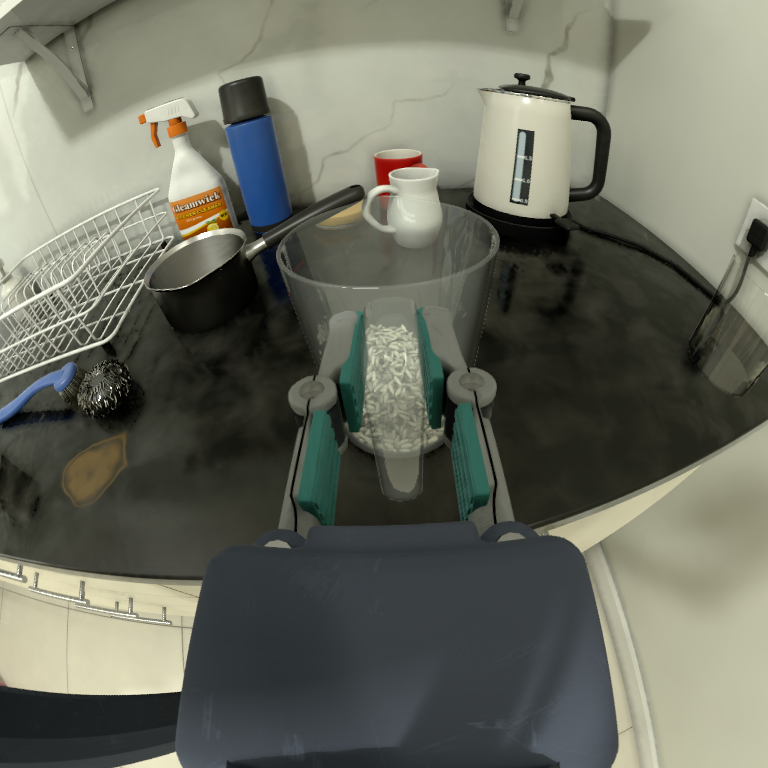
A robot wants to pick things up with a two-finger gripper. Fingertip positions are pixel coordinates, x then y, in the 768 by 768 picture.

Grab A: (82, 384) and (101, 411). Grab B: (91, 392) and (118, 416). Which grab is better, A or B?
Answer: B

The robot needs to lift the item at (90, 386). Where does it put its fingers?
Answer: [[86, 422], [138, 366]]

